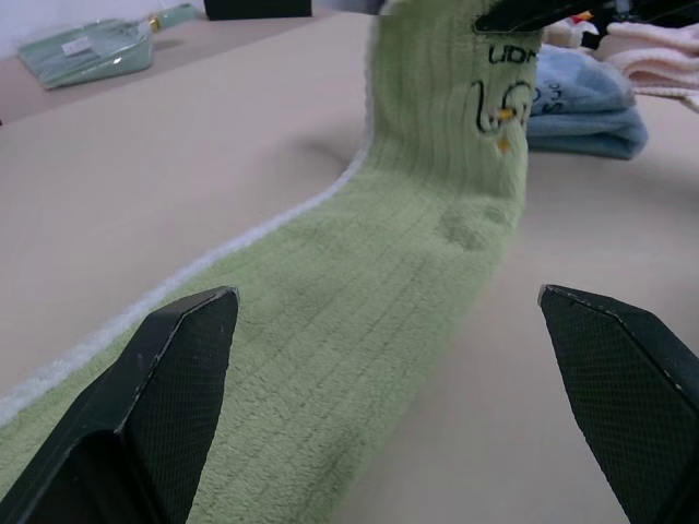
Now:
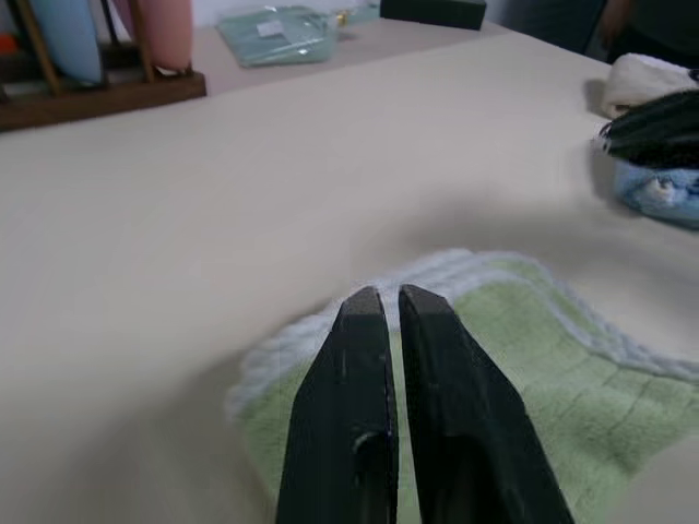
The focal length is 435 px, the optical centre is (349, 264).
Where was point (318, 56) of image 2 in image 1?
[136, 63]
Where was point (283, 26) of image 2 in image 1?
[91, 41]
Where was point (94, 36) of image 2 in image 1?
out of view
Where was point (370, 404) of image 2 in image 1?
on the gripper
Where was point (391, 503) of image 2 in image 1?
on the gripper
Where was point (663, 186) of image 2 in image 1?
hidden
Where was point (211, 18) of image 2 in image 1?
[9, 47]
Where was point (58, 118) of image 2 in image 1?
out of view
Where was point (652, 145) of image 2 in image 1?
moved
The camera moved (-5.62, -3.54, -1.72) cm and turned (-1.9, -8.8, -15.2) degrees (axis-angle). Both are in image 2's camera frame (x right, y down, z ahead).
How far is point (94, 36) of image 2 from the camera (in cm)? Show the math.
Match in image 1: out of view, so can't triangulate
Depth by eye ≈ 32.3 cm
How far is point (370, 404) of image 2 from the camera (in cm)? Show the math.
Match in image 1: it moves with the camera, so can't triangulate
Depth by eye ≈ 6.1 cm
